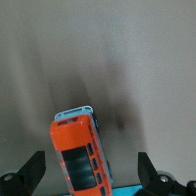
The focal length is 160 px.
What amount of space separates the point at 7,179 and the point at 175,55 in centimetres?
21.3

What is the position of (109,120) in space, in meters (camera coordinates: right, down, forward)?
(0.017, 0.030, 0.215)

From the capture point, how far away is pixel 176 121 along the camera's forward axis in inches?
8.35

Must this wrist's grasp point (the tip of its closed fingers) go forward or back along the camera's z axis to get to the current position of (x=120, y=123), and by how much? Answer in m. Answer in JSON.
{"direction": "forward", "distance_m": 0.052}

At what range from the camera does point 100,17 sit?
193 mm

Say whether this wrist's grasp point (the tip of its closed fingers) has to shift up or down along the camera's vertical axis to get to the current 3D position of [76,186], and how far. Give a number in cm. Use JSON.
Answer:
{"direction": "down", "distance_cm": 3.1}

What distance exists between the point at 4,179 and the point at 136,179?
0.185 metres

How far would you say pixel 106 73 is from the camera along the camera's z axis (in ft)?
0.671

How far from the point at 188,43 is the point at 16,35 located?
0.216m

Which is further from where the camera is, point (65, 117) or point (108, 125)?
point (108, 125)

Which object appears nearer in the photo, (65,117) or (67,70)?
(65,117)

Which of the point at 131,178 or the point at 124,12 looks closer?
the point at 124,12

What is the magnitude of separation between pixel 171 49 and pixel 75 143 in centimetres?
16.1

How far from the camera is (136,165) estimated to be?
22.5 cm

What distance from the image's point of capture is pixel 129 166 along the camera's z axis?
226 mm

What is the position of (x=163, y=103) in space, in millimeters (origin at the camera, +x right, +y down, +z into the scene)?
(88, 8, 208)

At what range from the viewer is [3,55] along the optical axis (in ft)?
0.675

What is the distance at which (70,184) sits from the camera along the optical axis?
16.2cm

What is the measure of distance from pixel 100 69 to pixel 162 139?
5.09 inches

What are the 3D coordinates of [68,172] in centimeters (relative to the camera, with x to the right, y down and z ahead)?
(-3.0, 7.5, 15.9)

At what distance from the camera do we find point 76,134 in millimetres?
154

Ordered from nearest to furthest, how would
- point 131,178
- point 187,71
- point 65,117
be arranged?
1. point 65,117
2. point 187,71
3. point 131,178

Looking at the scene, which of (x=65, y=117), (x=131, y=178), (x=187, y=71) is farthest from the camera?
(x=131, y=178)

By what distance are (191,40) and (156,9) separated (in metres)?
0.059

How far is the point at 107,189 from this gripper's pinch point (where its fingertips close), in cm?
4.0

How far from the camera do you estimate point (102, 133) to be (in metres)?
0.219

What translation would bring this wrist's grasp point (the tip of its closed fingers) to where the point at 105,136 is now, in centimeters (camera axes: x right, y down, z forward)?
(1.6, -0.7, 5.6)
